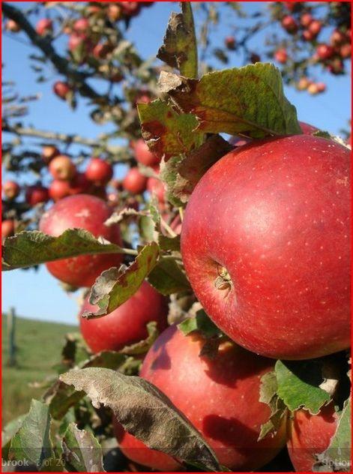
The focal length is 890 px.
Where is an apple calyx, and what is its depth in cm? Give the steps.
Location: (223, 280)
Opposite edges: (217, 263), (227, 295)
Apparent span = sqrt((227 - 217)**2 + (295 - 263)**2) = 34 px
Actual span ~ 1.4 cm
Distance from the camera = focal length * actual span / apparent span = 890 * 1.4 / 34 = 36.6 cm
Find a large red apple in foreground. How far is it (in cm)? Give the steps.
Location: (210, 400)
Opposite edges: (151, 348), (271, 457)
Apparent span = sqrt((271 - 151)**2 + (457 - 348)**2) = 162 px
Actual span ~ 7.5 cm
Distance from the camera = focal length * actual span / apparent span = 890 * 7.5 / 162 = 41.2 cm
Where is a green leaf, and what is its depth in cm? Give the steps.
Location: (145, 413)
Opposite edges: (71, 371), (219, 467)
Apparent span = sqrt((219 - 71)**2 + (467 - 371)**2) = 176 px
Actual span ~ 7.1 cm
Distance from the camera = focal length * actual span / apparent span = 890 * 7.1 / 176 = 35.9 cm
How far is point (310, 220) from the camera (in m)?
0.33
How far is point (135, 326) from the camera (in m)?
0.53
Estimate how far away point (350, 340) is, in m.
0.35
